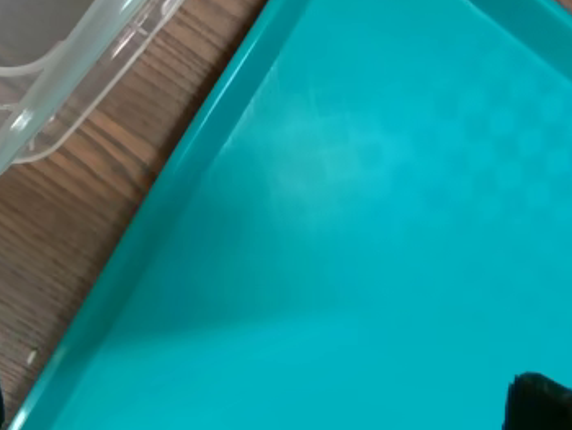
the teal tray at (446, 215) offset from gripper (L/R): 8.6 cm to the right.
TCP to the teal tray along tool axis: 14.1 cm.
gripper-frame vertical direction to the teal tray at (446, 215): Down.
